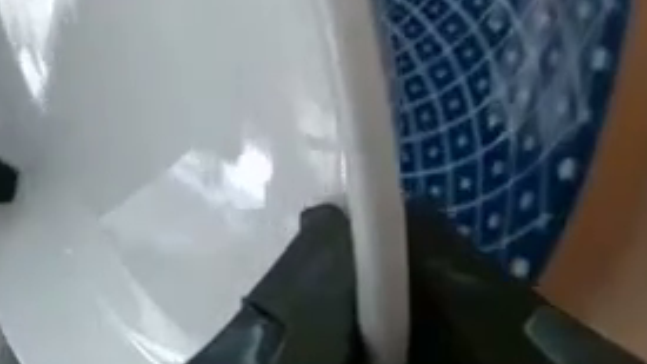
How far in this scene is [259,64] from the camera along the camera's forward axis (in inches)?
4.97

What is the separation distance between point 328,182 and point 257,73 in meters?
0.023

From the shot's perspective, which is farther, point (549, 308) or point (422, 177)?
point (422, 177)

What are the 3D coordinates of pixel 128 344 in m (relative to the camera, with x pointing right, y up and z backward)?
(-0.046, -0.037, -0.180)

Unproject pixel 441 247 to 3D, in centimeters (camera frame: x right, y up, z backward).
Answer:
(1.3, -0.7, -8.6)

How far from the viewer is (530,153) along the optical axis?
14.1cm

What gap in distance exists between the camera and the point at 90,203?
188mm

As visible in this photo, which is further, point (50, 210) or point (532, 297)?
point (50, 210)

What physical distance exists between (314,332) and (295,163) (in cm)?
6.2

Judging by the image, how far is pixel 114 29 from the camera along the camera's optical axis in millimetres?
162

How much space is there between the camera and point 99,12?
16.4 cm

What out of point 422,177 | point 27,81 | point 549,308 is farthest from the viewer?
point 27,81

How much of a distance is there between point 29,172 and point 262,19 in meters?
0.107

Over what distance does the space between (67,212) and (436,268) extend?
0.450 ft

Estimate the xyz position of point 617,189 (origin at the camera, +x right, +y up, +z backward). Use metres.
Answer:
(0.058, -0.001, -0.153)

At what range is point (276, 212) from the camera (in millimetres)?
135

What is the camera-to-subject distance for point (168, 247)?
0.545ft

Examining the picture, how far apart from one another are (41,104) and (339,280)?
0.143m

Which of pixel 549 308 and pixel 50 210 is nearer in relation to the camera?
pixel 549 308

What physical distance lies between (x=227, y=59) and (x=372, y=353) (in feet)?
0.242

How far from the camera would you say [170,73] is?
15.0 centimetres

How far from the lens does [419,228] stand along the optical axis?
91 mm

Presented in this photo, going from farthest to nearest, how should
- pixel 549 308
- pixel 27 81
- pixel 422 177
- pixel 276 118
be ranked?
pixel 27 81, pixel 422 177, pixel 276 118, pixel 549 308
